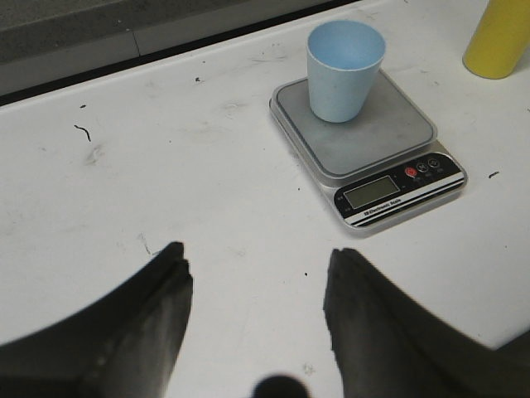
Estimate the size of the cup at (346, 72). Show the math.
Physical span ≈ 9.9 cm
Opposite edges: (346, 20), (346, 120)
Span in pixels = 120 - 20 = 100 px
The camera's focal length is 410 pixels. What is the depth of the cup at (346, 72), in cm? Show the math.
Depth = focal length * physical span / span in pixels = 410 * 9.9 / 100 = 40.6 cm
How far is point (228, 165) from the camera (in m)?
0.459
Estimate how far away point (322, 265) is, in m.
0.389
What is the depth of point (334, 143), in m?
0.427
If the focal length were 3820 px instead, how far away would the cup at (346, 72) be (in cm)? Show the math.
Depth = focal length * physical span / span in pixels = 3820 * 9.9 / 100 = 378.2 cm
